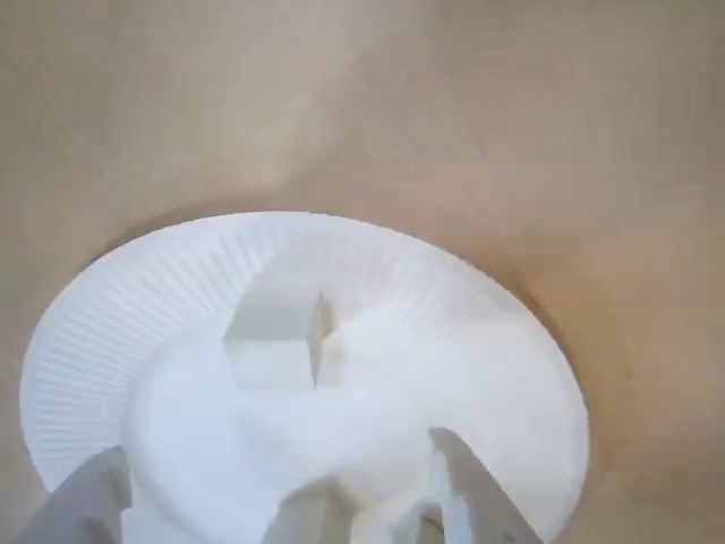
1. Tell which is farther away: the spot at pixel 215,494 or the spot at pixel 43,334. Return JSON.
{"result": "spot at pixel 215,494"}
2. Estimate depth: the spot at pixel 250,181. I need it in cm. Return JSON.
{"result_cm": 10.6}
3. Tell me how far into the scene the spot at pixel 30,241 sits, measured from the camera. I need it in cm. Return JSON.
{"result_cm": 11.4}
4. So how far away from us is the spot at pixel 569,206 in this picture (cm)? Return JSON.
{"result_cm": 10.3}
